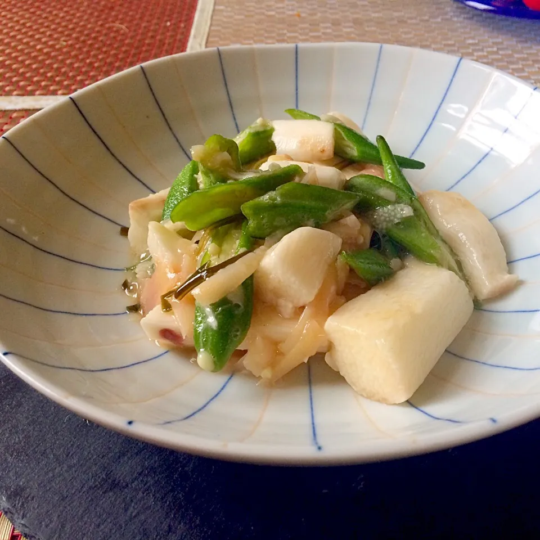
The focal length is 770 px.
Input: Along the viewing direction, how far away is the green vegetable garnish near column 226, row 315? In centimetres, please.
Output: 22.4
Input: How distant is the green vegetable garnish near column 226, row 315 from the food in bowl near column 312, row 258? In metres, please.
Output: 0.031
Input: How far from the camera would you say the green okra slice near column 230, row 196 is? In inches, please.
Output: 9.4
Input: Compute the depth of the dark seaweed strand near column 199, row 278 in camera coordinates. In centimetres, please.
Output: 23.0
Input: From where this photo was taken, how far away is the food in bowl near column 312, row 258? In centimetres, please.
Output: 22.9
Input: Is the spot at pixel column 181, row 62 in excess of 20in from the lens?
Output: no
